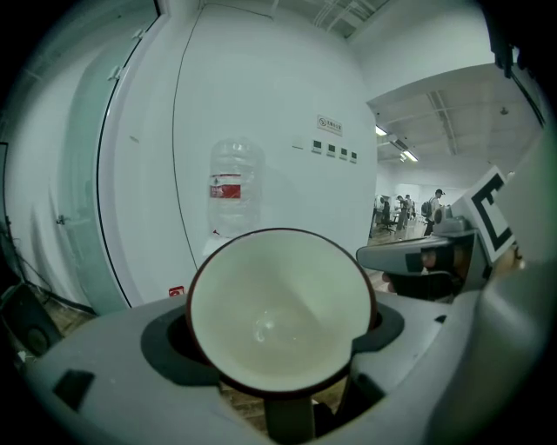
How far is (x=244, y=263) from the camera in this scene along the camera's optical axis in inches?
3.23

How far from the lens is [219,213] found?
528 millimetres

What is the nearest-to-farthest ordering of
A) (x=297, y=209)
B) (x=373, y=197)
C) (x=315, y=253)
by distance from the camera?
(x=315, y=253), (x=297, y=209), (x=373, y=197)

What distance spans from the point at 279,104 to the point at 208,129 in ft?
1.596

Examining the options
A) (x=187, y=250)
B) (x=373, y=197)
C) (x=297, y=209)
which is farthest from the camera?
(x=373, y=197)

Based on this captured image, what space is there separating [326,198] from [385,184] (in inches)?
203.94

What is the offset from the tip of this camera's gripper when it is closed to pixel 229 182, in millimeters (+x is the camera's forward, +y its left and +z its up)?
(395, 212, 219)

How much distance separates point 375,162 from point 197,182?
156.3 cm

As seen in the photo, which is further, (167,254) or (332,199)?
(332,199)

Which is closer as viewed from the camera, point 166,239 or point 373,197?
point 166,239

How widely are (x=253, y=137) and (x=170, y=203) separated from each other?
620 mm

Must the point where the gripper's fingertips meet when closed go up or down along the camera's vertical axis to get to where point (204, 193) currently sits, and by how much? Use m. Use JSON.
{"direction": "up", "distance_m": 0.217}

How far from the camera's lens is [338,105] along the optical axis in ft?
2.734

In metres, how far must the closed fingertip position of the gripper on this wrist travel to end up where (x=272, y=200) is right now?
0.754

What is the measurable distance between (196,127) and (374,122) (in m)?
1.632

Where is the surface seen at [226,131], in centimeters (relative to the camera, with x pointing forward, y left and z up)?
(63.8, 30.1, 52.4)

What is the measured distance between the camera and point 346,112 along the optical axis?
87.4 centimetres

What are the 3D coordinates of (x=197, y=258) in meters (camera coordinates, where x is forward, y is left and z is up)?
(0.727, 0.511, -0.227)

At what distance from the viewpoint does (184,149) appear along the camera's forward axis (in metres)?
0.577

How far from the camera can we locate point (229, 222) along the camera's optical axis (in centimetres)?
54.2

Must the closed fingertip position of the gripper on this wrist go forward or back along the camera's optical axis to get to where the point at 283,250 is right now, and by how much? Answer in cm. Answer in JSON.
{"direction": "back", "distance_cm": 2.1}

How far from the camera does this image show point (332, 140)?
88.7cm

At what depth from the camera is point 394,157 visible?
3.589 m

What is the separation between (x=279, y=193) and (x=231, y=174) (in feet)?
1.296

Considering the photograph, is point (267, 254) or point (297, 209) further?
point (297, 209)

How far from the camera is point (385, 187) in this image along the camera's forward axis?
4.290 meters

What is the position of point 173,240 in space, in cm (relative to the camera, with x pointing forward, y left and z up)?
(65.5, 62.7, -10.7)
